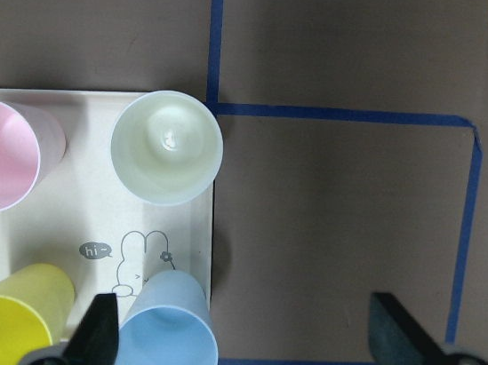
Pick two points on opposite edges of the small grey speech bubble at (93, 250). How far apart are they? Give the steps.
Physical size ≈ 2.8 cm
Edges: (79, 250), (111, 250)
Size in the image = 111 − 79 = 32 px
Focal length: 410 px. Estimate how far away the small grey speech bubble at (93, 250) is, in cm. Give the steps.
Distance from the camera = focal length × physical size / size in the image = 410 × 2.8 / 32 = 35.9 cm
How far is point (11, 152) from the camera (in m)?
0.337
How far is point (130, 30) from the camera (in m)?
0.342
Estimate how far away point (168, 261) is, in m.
0.374
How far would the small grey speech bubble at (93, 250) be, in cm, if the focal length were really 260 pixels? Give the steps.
Distance from the camera = focal length × physical size / size in the image = 260 × 2.8 / 32 = 22.8 cm
